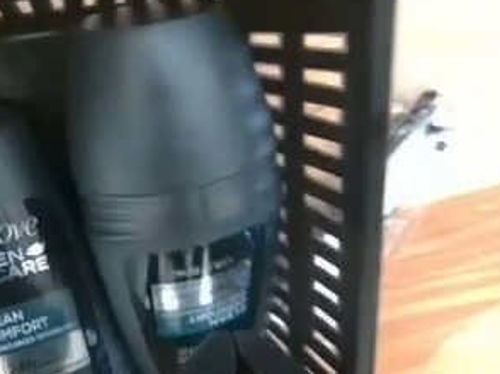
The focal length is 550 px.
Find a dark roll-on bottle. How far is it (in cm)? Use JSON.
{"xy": [176, 172], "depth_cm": 10.9}
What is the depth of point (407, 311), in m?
0.190
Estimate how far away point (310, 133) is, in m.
0.114
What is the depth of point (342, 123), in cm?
10.6
